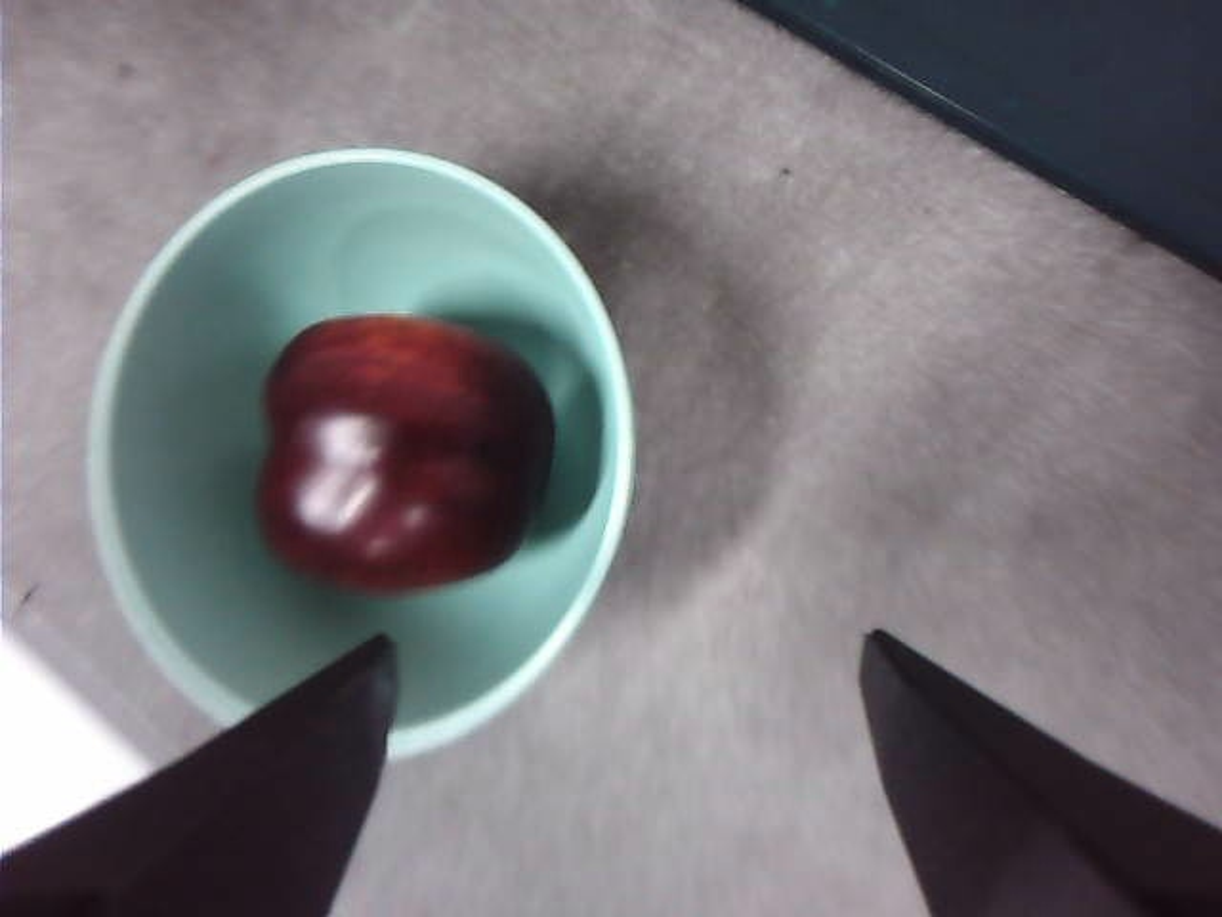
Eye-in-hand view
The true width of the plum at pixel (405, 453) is 0.059m.
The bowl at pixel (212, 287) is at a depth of 0.196m.
